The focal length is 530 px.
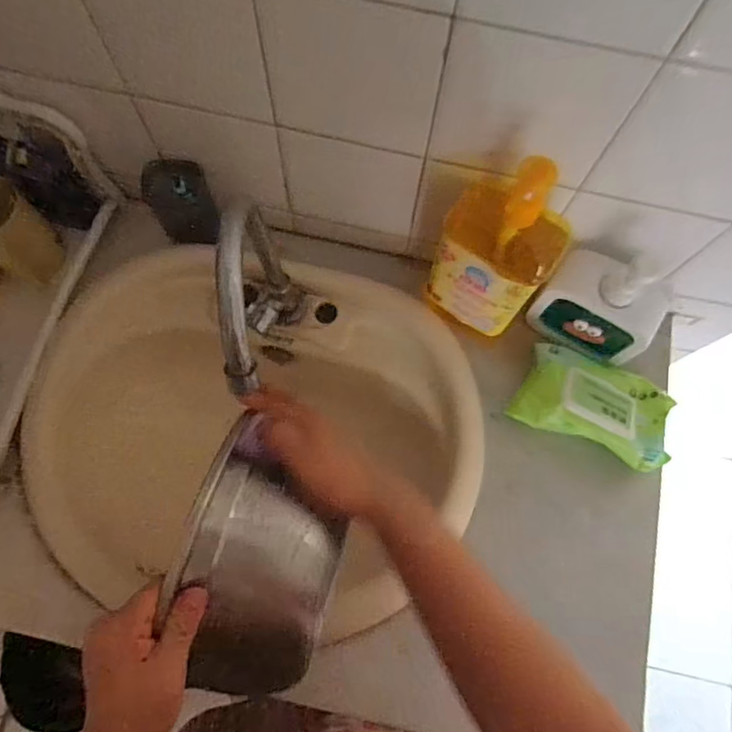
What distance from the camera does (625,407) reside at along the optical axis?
23.28 inches

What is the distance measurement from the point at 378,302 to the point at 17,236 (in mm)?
427

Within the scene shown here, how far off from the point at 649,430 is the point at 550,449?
11.4cm

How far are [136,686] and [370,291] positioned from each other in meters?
0.450

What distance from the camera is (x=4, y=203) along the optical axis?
0.600 metres

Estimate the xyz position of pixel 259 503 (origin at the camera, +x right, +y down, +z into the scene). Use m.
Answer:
(-0.074, 0.096, 0.370)

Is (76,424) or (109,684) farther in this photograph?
(76,424)

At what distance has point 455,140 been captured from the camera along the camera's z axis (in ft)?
1.627

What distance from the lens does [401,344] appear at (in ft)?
2.068

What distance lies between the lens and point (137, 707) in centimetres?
31.7

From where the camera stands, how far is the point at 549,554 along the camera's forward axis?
0.640 meters

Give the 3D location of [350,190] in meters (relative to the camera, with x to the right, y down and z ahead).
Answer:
(-0.019, -0.210, 0.634)

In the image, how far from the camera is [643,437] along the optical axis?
57.4 centimetres

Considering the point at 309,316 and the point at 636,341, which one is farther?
the point at 309,316

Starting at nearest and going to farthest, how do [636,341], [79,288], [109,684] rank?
1. [109,684]
2. [636,341]
3. [79,288]

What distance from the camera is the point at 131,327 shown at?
643 mm

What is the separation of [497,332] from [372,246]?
0.188 metres

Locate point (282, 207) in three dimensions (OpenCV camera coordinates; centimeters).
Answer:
(-10.1, -19.2, 64.5)

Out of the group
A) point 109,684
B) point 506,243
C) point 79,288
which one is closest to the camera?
point 109,684

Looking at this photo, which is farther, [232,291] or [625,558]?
[625,558]

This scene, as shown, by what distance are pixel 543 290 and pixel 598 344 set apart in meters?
0.091

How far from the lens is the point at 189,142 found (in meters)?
0.625

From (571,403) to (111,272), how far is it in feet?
1.837
